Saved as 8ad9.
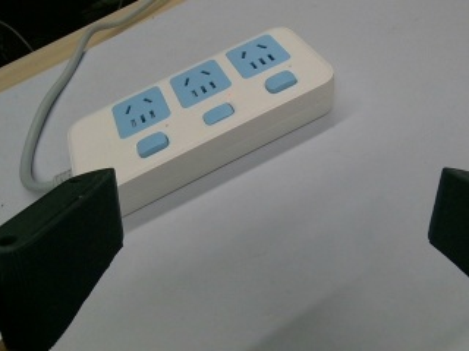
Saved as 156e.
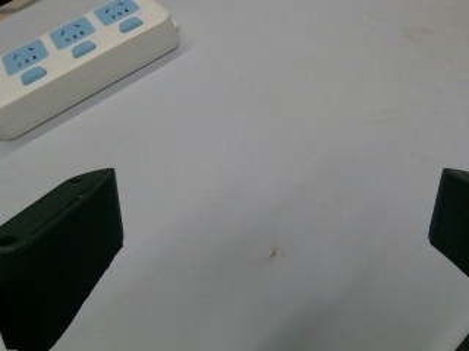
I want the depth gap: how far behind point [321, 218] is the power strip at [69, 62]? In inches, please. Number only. 3.1
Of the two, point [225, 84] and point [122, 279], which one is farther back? point [225, 84]
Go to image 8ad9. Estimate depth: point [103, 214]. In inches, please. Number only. 3.3
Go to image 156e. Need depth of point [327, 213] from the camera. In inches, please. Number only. 6.8
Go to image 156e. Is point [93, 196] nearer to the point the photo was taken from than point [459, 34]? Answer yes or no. yes
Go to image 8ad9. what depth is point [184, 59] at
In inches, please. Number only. 10.9
